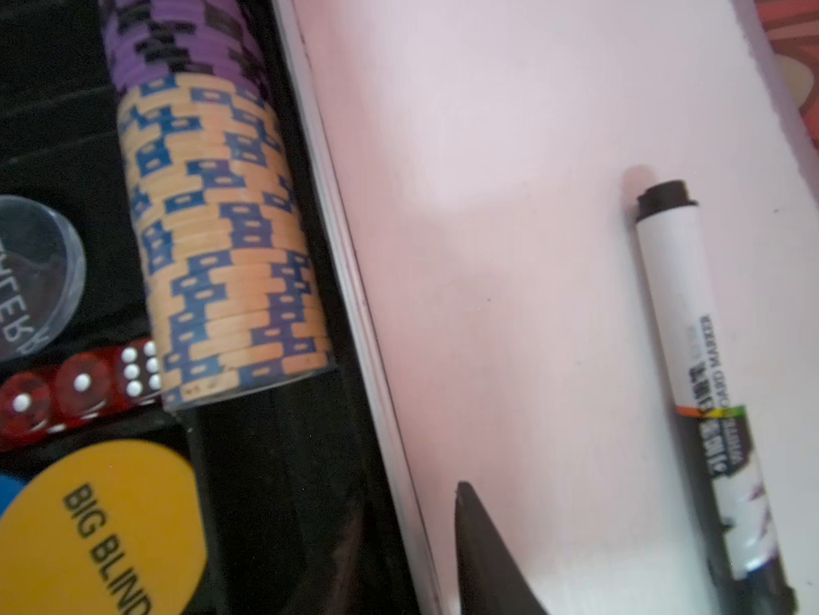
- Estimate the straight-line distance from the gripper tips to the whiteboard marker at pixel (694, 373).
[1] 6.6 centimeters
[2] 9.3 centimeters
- 2
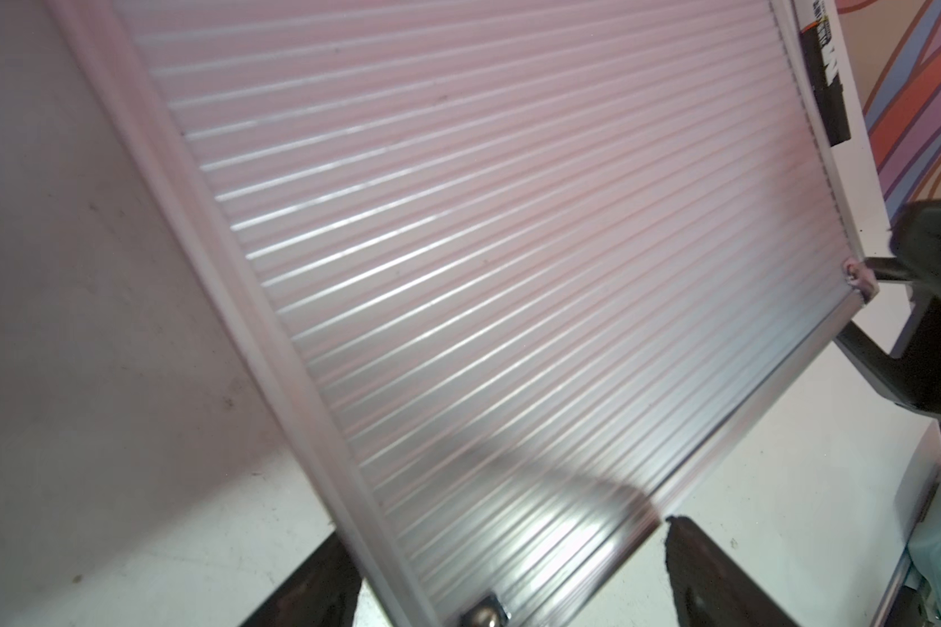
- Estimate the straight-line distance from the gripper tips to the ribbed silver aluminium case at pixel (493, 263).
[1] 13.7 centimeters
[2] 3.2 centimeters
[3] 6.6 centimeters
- 3
